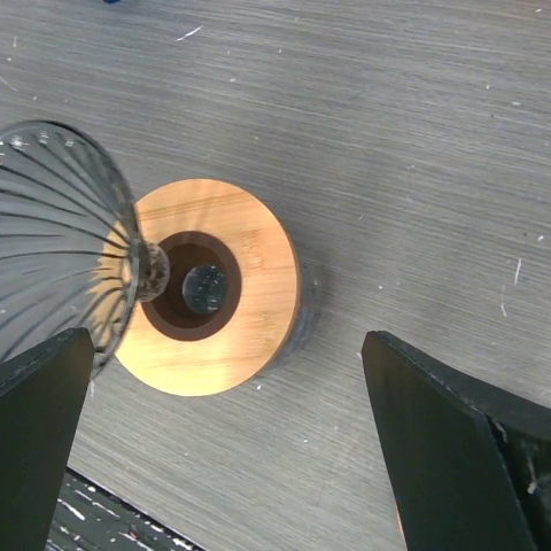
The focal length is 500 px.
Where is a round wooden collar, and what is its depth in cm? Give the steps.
Pixel: (191, 352)
Endpoints: (199, 395), (227, 183)
Size in pixels = sqrt((227 - 199)**2 + (395 - 183)**2) = 214 px
Actual size ~ 11.5 cm
Distance from the camera = focal length * actual size / size in pixels = 500 * 11.5 / 214 = 26.9 cm
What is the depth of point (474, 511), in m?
0.08
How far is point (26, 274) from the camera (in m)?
0.21
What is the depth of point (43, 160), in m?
0.20
